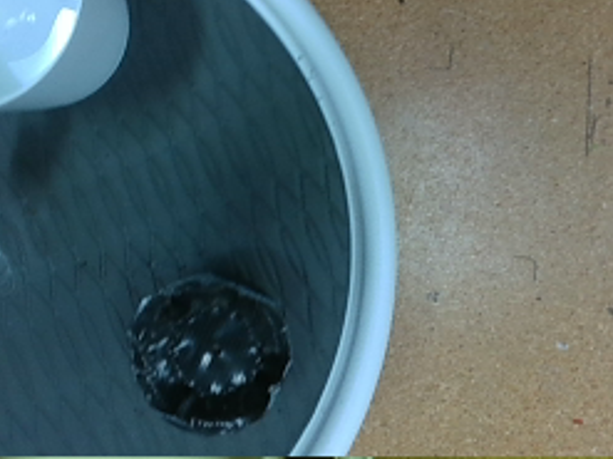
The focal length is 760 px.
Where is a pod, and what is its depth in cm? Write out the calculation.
Pixel: (209, 348)
Opposite edges: (180, 280), (243, 426)
Span in the image = sqrt((243 - 180)^2 + (426 - 280)^2) = 159 px
Physical span: about 5.0 cm
Distance from the camera = focal length * physical span / span in the image = 760 * 5.0 / 159 = 23.9 cm
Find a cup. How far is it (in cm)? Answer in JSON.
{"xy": [11, 1], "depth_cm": 27.6}
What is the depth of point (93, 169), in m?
0.29
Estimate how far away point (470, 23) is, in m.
0.46
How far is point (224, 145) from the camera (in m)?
0.28
